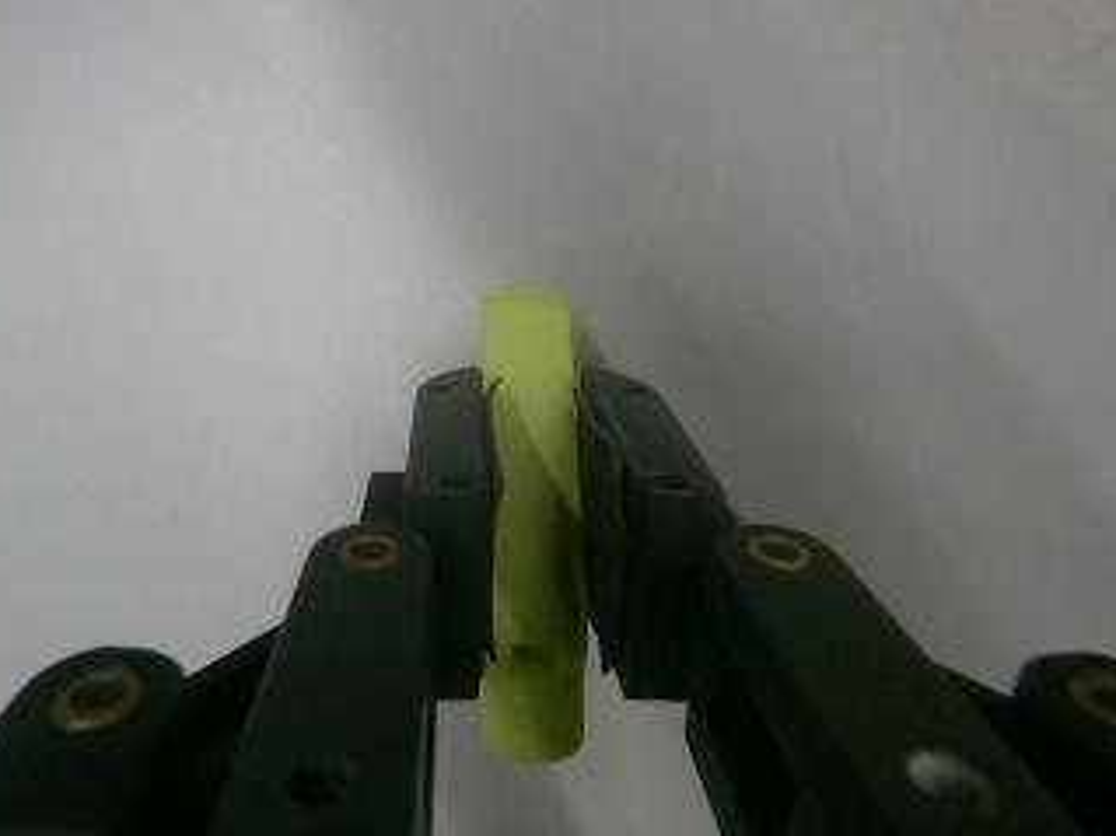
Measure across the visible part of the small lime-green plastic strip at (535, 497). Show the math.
Real size ≈ 5.9 cm
Edges: (535, 292), (535, 760)
Apparent size = 760 − 292 = 468 px
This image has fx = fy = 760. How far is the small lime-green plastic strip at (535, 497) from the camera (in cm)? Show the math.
Depth = focal length × real size / apparent size = 760 × 5.9 / 468 = 9.6 cm
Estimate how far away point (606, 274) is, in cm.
14.0
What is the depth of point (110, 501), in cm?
13.2
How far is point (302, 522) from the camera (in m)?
0.129
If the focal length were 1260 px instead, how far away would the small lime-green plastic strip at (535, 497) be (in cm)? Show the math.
Depth = focal length × real size / apparent size = 1260 × 5.9 / 468 = 15.9 cm
